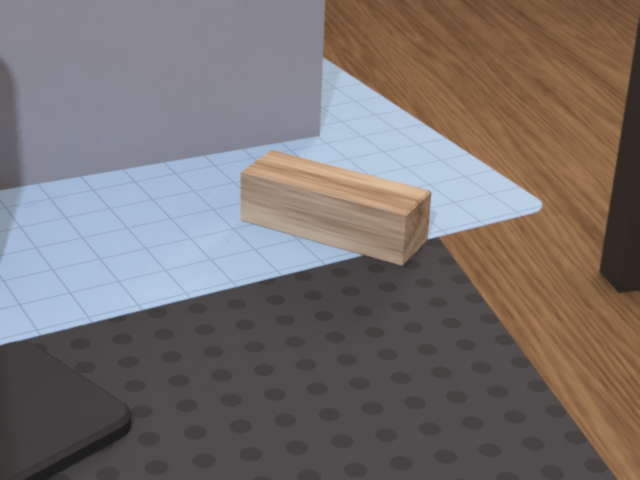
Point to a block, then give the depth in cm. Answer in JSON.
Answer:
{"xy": [335, 206], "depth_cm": 61.4}

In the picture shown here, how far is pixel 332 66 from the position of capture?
0.834 meters

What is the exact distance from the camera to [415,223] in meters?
0.612

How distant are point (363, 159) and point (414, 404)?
0.225 metres

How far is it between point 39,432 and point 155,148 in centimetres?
24.7

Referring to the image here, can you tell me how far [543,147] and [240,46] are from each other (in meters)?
2.125

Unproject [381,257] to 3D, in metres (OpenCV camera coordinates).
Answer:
(0.029, 0.008, 0.613)

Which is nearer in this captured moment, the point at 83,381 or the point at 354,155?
the point at 83,381

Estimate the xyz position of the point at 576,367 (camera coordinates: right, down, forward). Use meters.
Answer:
(0.395, 0.196, 2.027)

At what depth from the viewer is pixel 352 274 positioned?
0.604 meters

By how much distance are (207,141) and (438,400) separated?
0.806 ft

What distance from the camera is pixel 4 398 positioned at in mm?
496

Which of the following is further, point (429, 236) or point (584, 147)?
point (584, 147)

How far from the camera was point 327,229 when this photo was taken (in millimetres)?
622

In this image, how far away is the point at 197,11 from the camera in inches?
26.39

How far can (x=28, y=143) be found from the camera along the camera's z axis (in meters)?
0.661

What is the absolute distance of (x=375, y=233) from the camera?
609mm

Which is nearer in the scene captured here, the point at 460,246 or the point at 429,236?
the point at 429,236
